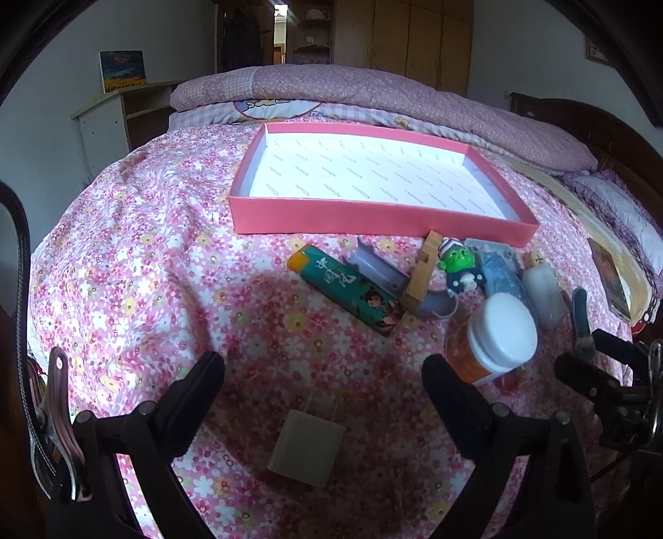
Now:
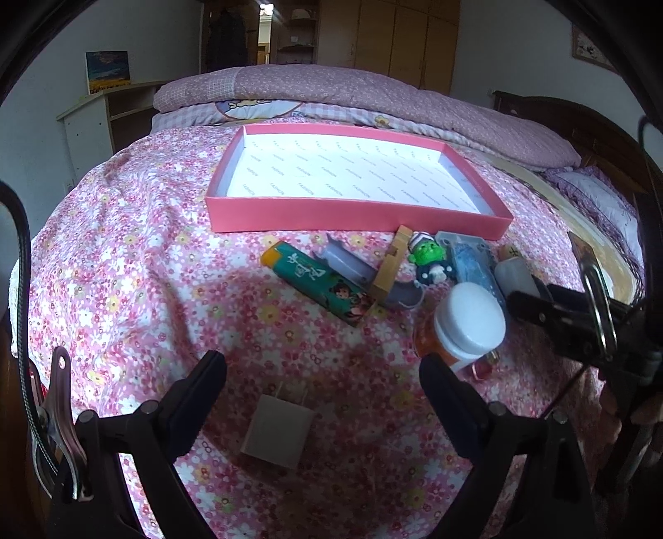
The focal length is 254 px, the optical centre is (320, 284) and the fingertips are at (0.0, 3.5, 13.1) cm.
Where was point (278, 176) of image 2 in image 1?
[302, 177]
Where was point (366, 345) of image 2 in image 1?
[397, 356]
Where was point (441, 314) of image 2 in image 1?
[475, 325]
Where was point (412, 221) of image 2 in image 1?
[441, 226]
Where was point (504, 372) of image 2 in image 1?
[529, 384]
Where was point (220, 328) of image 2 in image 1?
[244, 335]
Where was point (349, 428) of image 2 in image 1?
[379, 443]
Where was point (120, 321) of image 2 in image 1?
[136, 326]
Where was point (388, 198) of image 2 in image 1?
[415, 202]
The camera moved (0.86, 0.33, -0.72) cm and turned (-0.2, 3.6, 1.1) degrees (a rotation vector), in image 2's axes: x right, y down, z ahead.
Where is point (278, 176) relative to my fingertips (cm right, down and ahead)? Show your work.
Same point in image 1: (302, 177)
Lens distortion: small
Corrected for the turn = (302, 177) rotated by (0.2, -3.6, -1.1) degrees = (284, 176)
Parallax in x = 284 - 278 = 6 px, too small to triangulate
Estimated depth ≈ 23.5 cm
Right of the camera ≈ -4.2 cm
Down from the camera ≈ -10.7 cm
Offset = (right, down, depth) - fingertips = (-4.2, -10.7, 23.5) - (0.0, 3.5, 13.1) = (-4.2, -14.2, 10.4) cm
If I closed now, would that point be between the fingertips? no
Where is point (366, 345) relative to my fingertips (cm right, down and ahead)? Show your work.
Same point in image 1: (397, 356)
Lens distortion: too large to triangulate
Estimated depth ≈ 14.1 cm
Right of the camera = (x - centre x) × depth / focal length = (366 - 320) × 14.1 / 254 = 2.6 cm
Down from the camera = (y - centre y) × depth / focal length = (345 - 284) × 14.1 / 254 = 3.4 cm
Offset = (right, down, depth) - fingertips = (2.6, 3.4, 14.1) - (0.0, 3.5, 13.1) = (2.6, -0.1, 1.0) cm
If I closed now, would that point be between the fingertips? maybe
